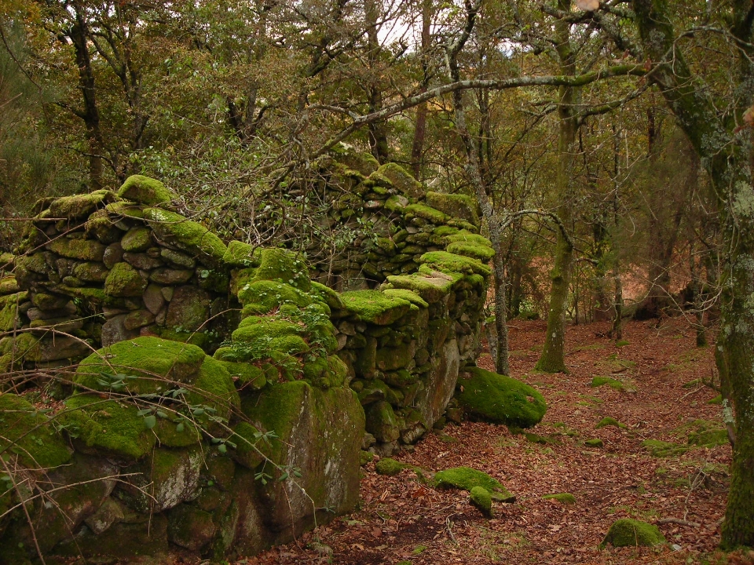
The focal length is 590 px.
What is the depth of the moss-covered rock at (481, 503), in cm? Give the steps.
Edge pixels: (469, 492), (491, 514)
Actual size: about 31.8 cm
Size in the image = sqrt((491 - 469)^2 + (514 - 492)^2) = 31 px
Depth = focal length * actual size / size in the image = 590 * 31.8 / 31 = 605.2 cm
